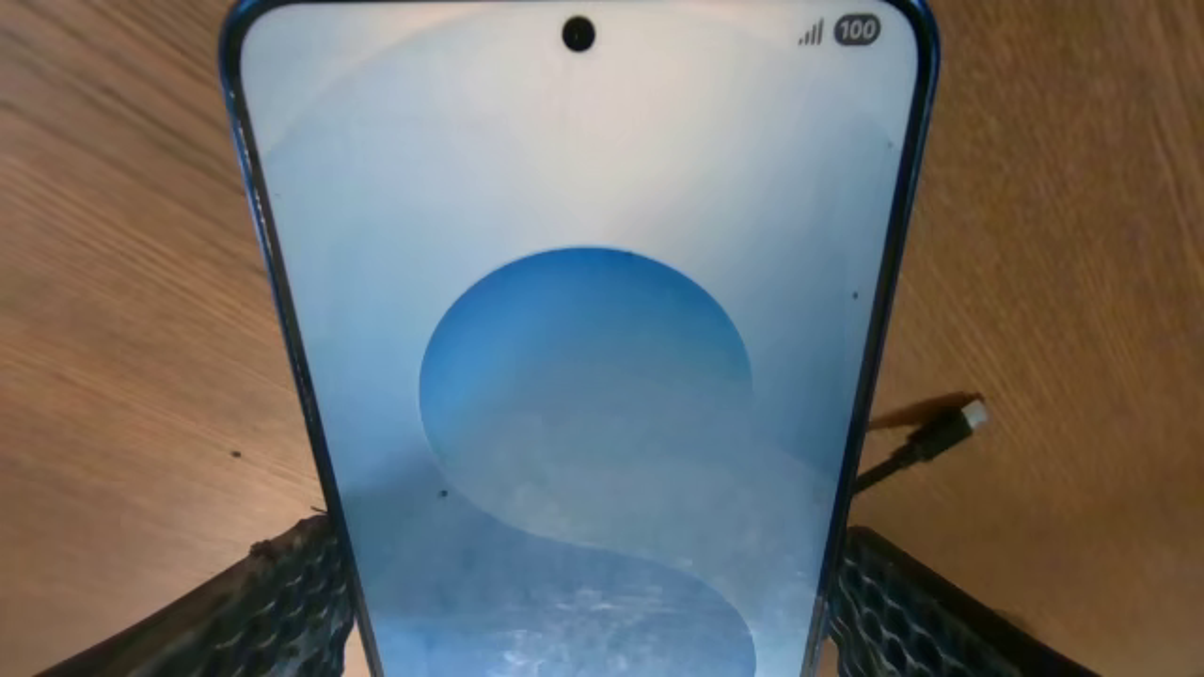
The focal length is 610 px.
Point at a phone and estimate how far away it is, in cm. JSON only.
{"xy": [584, 188], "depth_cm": 7.0}
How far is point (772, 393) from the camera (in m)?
0.081
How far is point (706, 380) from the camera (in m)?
0.080
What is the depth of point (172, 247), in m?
0.136
